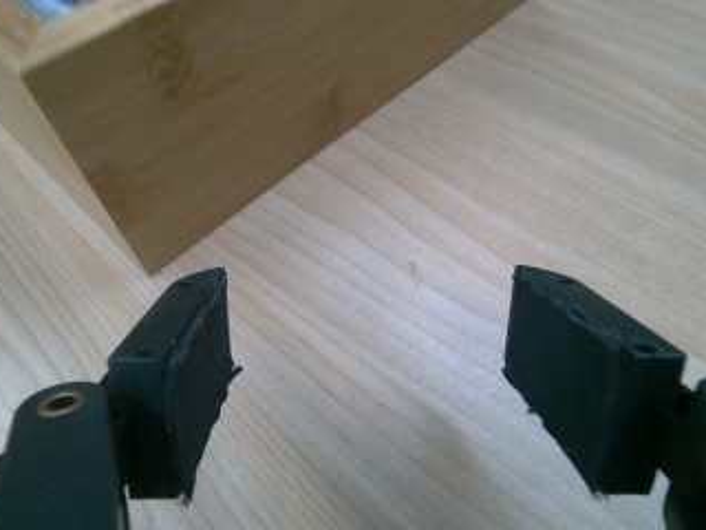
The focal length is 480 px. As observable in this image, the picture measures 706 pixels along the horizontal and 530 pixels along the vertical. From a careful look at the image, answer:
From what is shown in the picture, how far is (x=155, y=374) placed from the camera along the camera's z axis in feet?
0.20

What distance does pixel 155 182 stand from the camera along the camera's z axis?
0.423 ft

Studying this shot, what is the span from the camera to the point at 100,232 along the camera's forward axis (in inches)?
6.26

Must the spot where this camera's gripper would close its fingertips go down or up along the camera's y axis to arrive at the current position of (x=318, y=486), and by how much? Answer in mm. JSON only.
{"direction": "down", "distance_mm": 45}

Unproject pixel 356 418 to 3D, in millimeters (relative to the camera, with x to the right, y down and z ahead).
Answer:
(1, 40, 125)

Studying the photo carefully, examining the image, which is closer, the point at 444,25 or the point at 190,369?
the point at 190,369

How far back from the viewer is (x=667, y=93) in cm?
19.9

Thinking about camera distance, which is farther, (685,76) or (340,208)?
(685,76)

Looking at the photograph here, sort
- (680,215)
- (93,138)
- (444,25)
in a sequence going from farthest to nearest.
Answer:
(444,25) → (680,215) → (93,138)

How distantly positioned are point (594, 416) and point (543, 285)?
0.02m

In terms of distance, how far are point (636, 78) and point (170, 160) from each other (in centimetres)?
19.0

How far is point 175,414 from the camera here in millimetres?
65

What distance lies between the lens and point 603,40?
0.723 feet

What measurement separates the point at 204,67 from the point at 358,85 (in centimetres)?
6.9

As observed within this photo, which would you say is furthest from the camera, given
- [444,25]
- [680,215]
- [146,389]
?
[444,25]

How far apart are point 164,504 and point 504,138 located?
0.16m

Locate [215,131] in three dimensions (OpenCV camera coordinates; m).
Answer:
(-0.040, -0.038, 0.135)

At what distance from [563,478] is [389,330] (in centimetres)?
5.6

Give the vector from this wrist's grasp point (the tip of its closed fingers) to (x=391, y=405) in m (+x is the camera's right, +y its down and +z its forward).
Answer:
(0.007, 0.028, 0.014)

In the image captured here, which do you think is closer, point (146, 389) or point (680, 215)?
point (146, 389)

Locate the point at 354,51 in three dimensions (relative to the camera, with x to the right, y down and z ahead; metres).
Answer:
(0.000, -0.072, 0.163)

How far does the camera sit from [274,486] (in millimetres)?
115

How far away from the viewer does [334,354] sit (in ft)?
0.44

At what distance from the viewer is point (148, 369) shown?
0.06 metres

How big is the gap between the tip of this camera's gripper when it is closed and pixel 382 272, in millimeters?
39

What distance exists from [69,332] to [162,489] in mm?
93

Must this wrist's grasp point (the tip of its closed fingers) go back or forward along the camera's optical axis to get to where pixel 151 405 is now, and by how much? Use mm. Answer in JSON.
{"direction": "back", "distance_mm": 49}
